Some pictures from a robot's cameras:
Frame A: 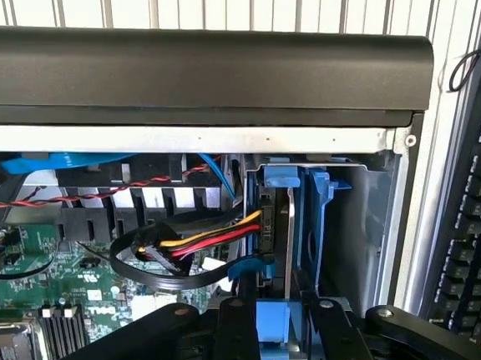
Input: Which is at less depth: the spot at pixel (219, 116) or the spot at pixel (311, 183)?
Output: The spot at pixel (219, 116)
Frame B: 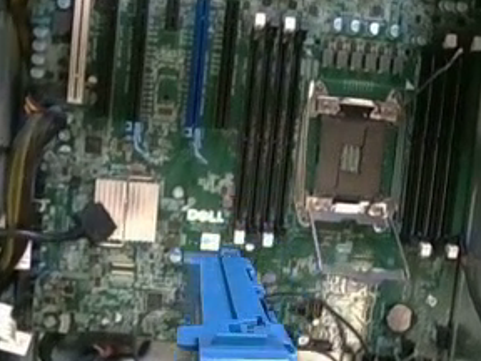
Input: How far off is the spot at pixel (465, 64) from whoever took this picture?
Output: About 0.490 m
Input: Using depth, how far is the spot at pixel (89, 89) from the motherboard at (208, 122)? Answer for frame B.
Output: About 0.085 m
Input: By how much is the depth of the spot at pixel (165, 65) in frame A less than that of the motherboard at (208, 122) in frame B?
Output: 0.336 m
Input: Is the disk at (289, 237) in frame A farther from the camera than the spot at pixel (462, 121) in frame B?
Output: No
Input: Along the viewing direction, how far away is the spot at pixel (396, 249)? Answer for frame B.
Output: About 0.495 m
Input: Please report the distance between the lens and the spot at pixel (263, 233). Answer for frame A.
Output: About 0.165 m
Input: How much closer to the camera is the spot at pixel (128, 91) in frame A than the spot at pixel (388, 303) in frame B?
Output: 0.365 m
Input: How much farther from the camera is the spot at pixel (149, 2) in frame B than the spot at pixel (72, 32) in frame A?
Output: 0.319 m
